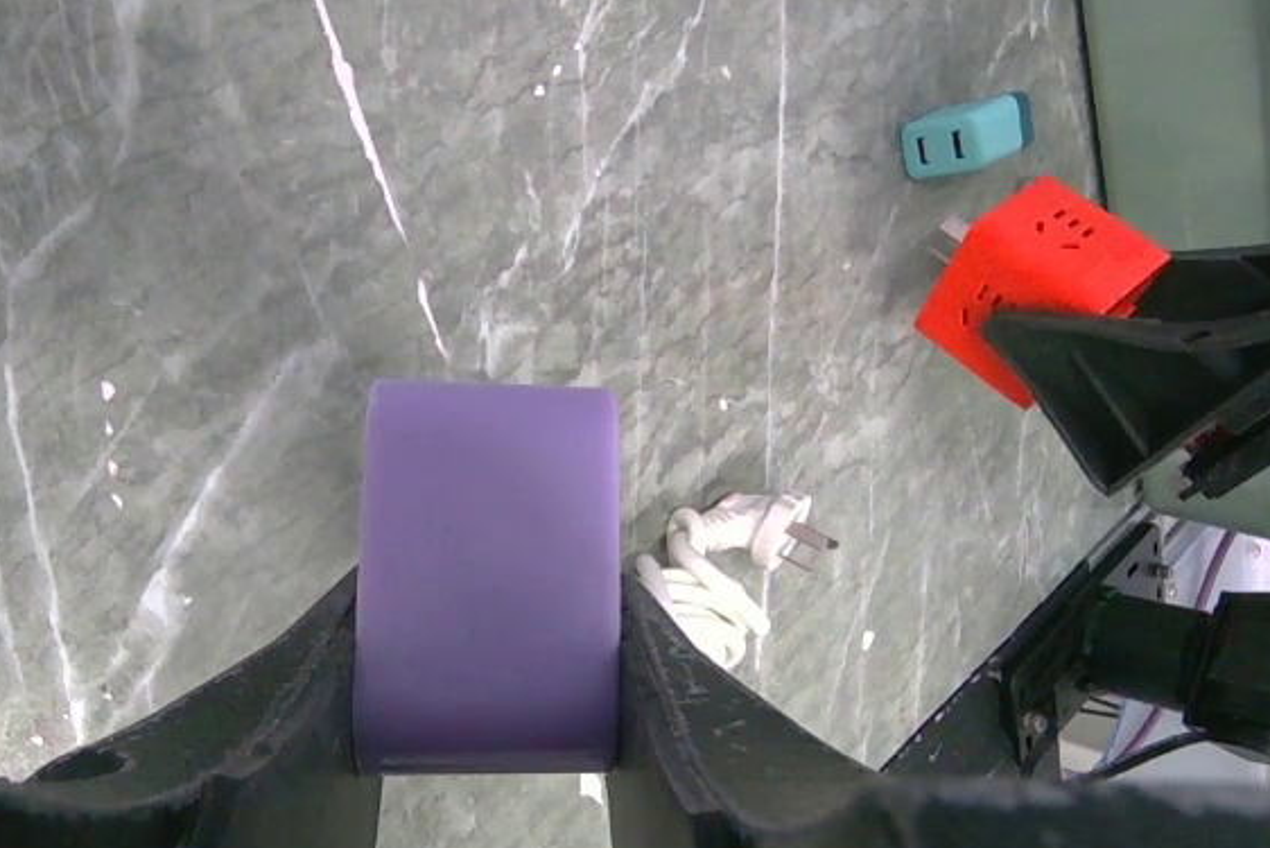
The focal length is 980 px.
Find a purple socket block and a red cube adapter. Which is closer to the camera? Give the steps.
Purple socket block: pixel (489, 489), depth ≈ 11.8 cm
Red cube adapter: pixel (1049, 256), depth ≈ 36.6 cm
Comparison: 11.8 < 36.6
Answer: purple socket block
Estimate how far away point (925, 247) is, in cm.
47.6
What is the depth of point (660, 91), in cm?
36.5
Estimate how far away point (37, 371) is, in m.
0.250
